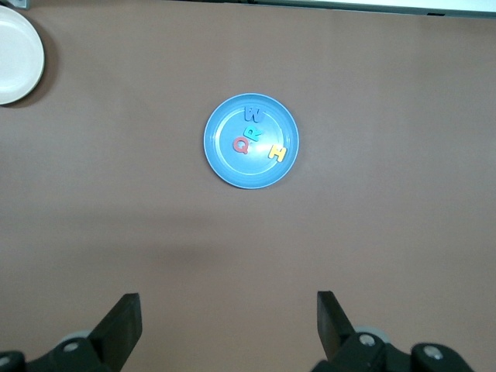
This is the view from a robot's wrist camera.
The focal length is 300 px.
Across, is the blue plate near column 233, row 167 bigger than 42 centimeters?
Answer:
No.
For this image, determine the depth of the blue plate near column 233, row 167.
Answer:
It's roughly 63.9 centimeters from the lens.
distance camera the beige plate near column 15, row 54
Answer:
Depth: 62.0 centimeters.
